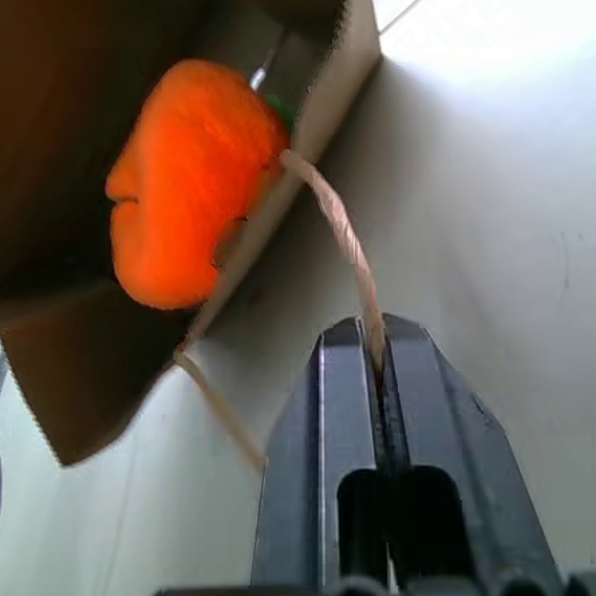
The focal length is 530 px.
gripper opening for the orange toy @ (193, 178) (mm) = 53
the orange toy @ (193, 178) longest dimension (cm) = 8.8
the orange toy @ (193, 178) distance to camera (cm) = 17.9
